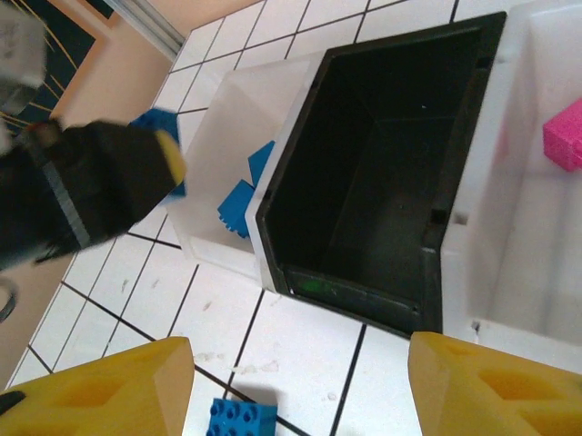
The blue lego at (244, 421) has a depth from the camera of 25 cm.
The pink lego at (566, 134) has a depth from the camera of 19 cm.
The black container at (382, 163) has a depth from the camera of 29 cm.
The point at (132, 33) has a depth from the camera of 67 cm.
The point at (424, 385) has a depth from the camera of 8 cm.
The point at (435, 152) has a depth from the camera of 26 cm.
